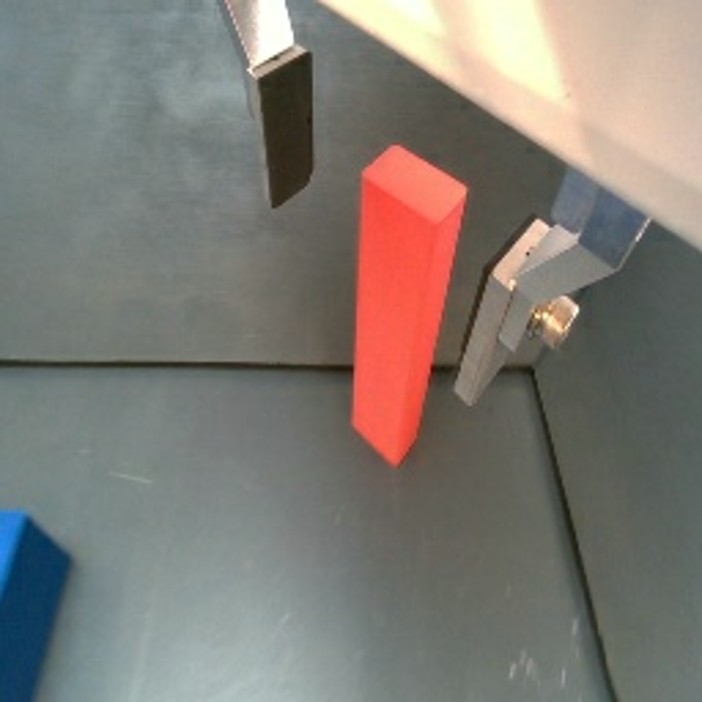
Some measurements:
Question: From this photo, how wide is the tall red-orange bar?
Answer: Roughly 1.8 inches

